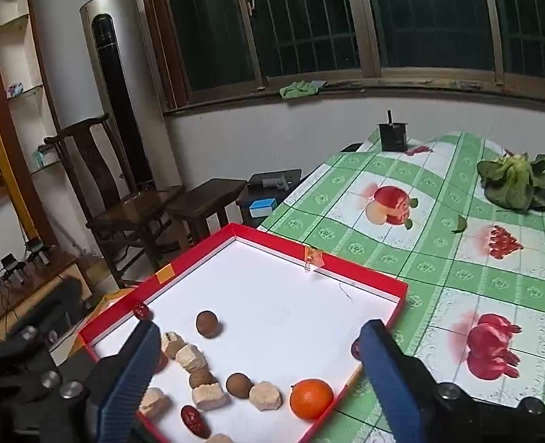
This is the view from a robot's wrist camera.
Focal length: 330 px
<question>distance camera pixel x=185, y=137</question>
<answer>Close to 206.3 cm.</answer>
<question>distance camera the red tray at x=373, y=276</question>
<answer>Close to 33.1 cm.</answer>
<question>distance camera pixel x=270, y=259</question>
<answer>Close to 41.0 cm.</answer>
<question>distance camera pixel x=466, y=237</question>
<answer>Close to 40.2 cm.</answer>
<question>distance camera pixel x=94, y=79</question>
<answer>Close to 170.9 cm.</answer>
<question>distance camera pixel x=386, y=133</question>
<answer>Close to 62.6 cm.</answer>
